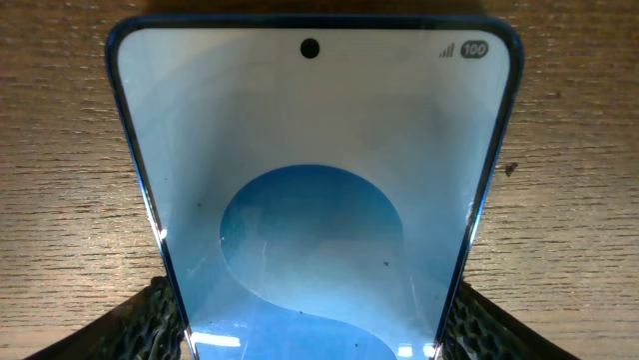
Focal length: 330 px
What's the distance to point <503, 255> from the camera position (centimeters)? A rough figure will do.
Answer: 9 cm
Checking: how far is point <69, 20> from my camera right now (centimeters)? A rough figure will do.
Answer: 6 cm
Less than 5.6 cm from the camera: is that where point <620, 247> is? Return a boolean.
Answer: False
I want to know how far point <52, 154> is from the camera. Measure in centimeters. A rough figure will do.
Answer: 8 cm
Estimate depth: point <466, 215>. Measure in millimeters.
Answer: 71 mm
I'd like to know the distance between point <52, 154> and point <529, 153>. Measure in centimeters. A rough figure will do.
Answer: 11 cm
